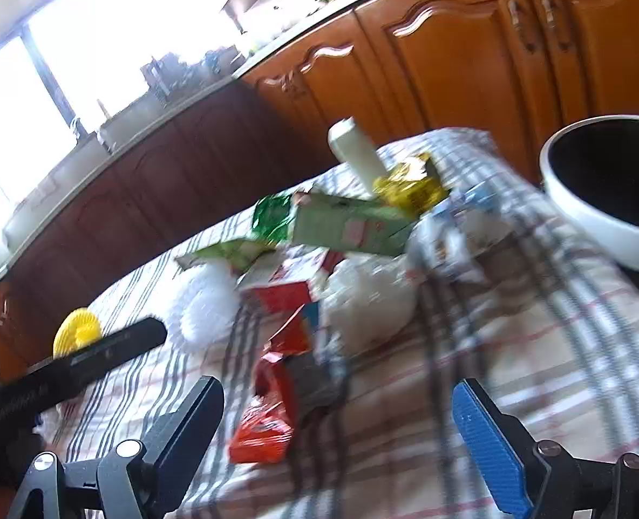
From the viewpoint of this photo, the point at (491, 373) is 14.1 centimetres away.
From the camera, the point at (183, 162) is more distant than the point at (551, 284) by 124.5 centimetres.
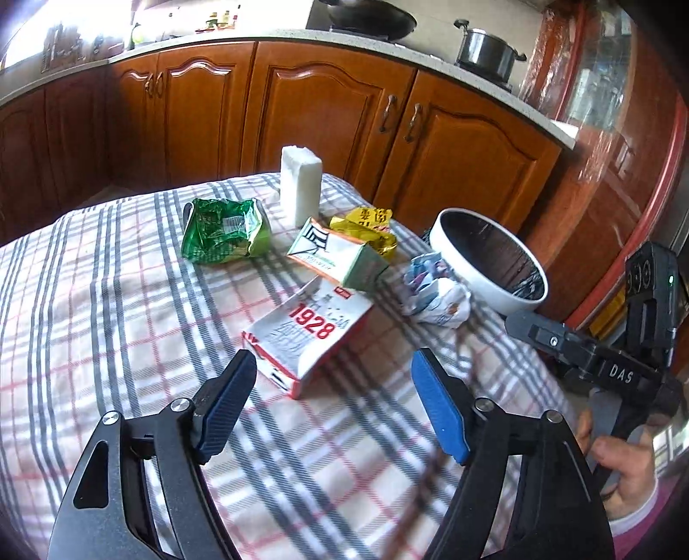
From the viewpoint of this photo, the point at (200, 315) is 18.5 centimetres away.
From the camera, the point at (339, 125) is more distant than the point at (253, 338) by 48.7 centimetres.
